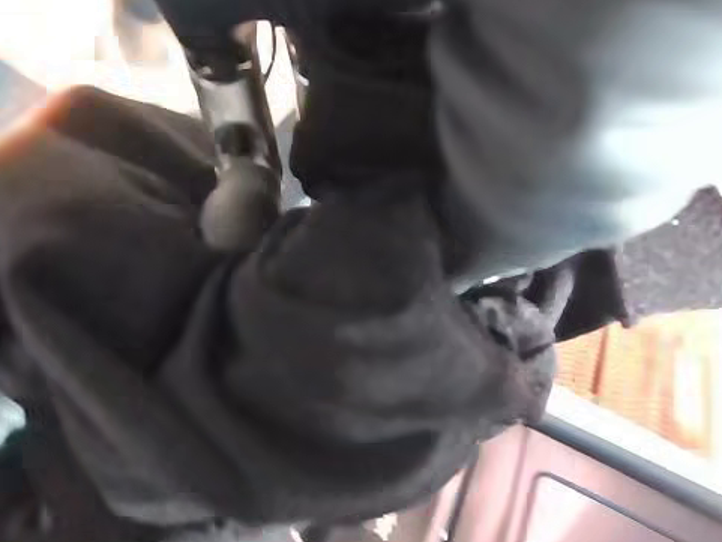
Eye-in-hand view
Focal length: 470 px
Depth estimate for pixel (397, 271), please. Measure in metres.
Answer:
About 0.080 metres.
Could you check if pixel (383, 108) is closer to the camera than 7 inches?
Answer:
yes
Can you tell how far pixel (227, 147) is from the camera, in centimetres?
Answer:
Maybe 11.2 centimetres.
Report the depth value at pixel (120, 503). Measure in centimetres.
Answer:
That's 8.9 centimetres.
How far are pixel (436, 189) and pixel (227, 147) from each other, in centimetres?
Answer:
About 5.4 centimetres apart.
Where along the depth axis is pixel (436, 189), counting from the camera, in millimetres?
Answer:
Roughly 86 millimetres.
